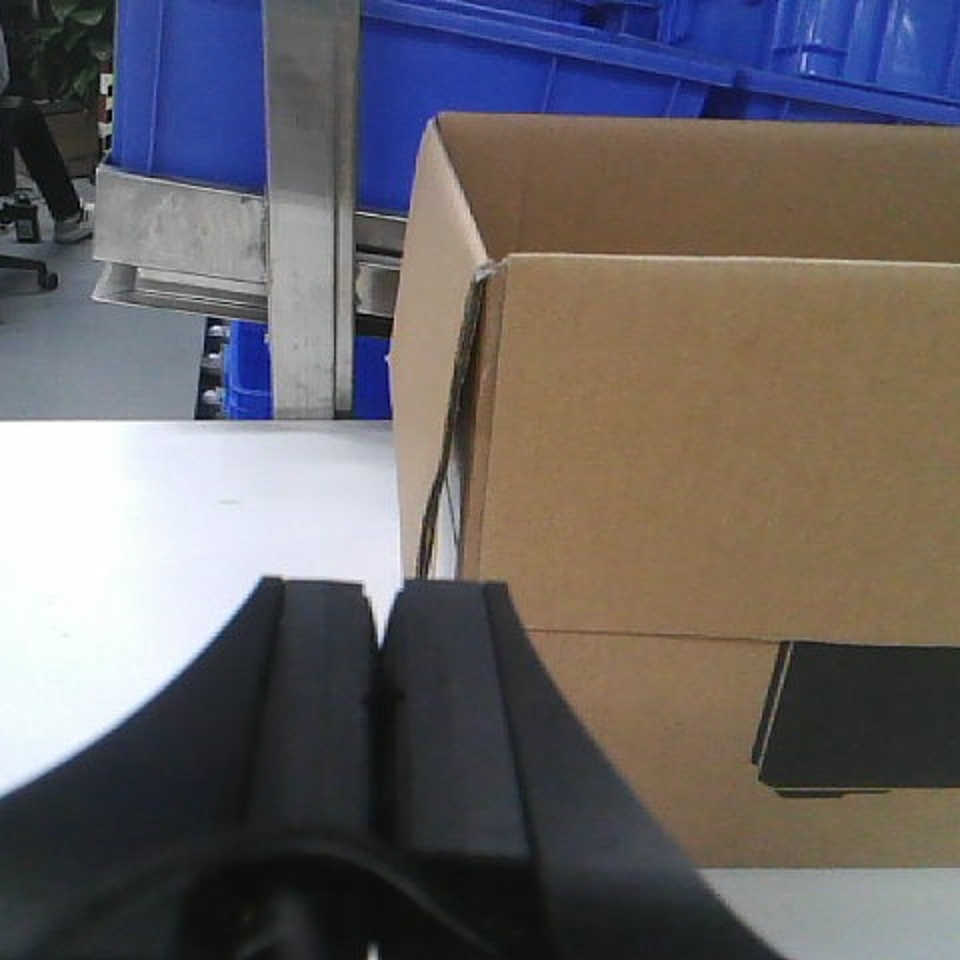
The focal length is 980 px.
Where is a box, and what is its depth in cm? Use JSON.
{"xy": [711, 355], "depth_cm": 30.1}
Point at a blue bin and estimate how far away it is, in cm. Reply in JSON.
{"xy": [191, 55], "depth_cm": 72.4}
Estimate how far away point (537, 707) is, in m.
0.092
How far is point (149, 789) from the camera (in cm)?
7.2
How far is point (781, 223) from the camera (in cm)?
56.6
